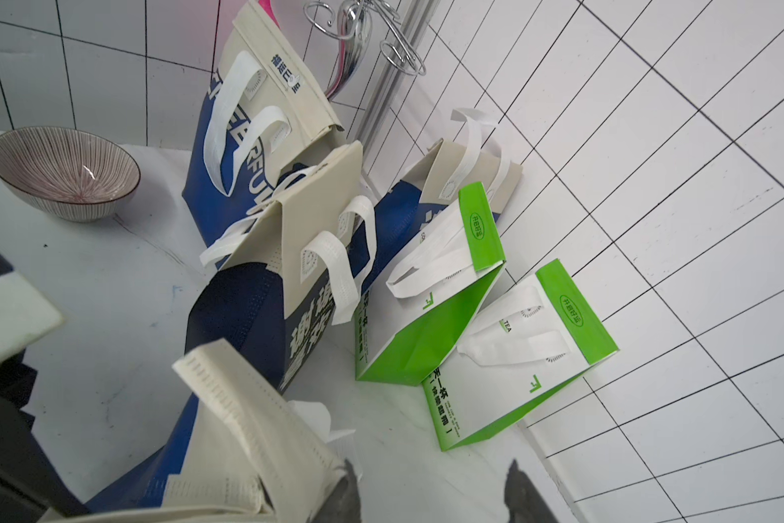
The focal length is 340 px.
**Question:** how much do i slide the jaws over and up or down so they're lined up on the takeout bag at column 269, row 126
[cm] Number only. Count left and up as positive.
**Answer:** (16.7, 8.2)

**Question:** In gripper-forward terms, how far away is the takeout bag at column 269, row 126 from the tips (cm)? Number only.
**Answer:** 30.6

